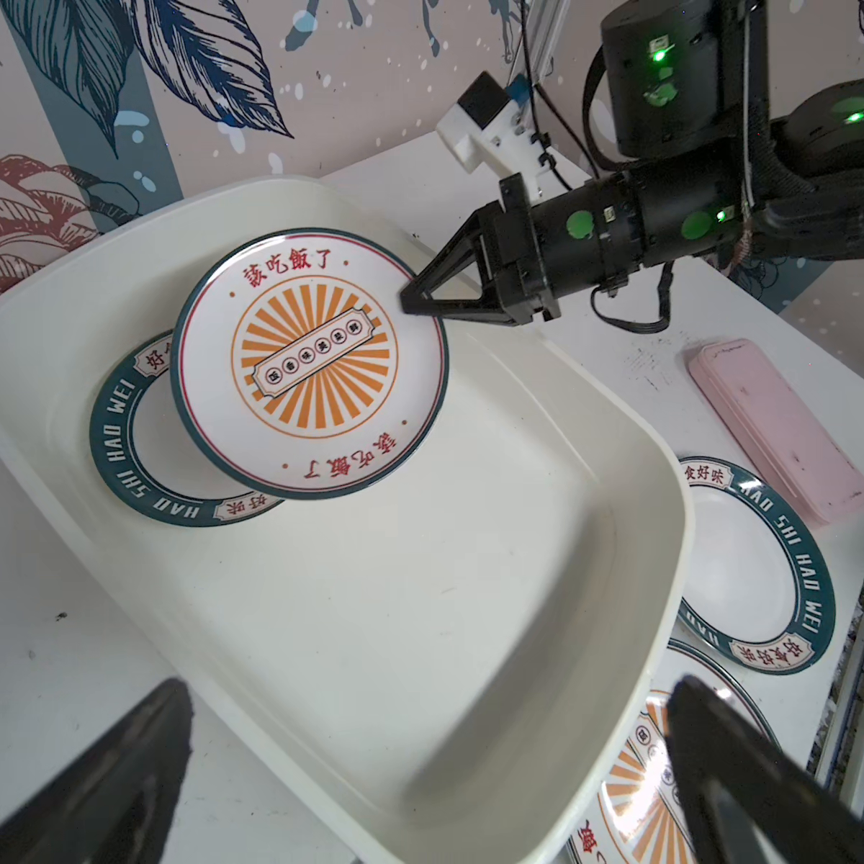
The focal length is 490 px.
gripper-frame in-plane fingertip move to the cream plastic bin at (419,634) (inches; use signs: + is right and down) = [-0.1, 7.9]
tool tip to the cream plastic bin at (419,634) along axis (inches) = 7.5
